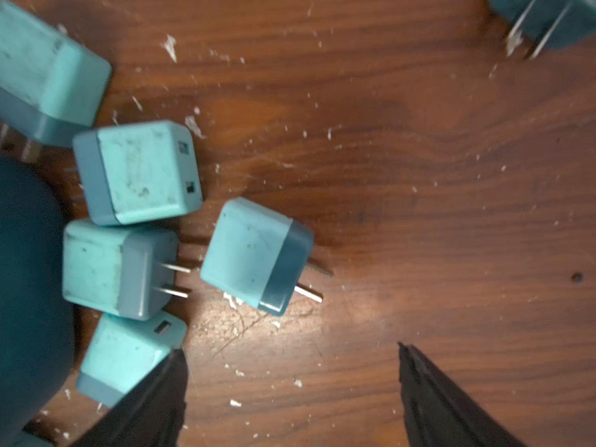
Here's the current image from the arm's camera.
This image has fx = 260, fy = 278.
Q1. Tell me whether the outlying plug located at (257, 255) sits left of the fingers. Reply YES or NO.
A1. YES

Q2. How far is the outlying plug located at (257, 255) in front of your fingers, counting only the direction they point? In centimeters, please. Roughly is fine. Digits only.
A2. 3

